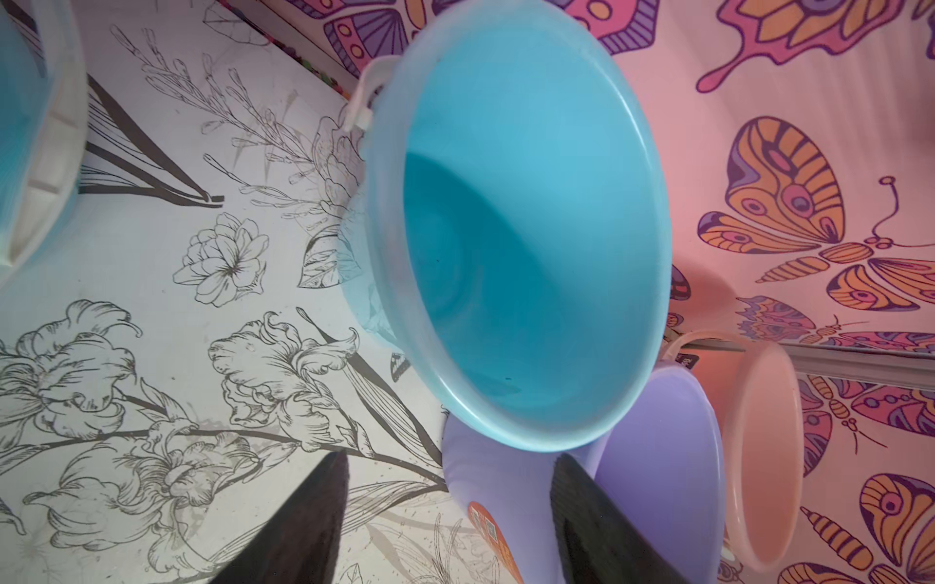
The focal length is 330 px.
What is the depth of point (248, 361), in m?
0.251
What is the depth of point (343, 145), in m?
0.292
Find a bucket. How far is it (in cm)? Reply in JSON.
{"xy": [527, 120], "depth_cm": 20.4}
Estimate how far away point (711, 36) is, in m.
0.199
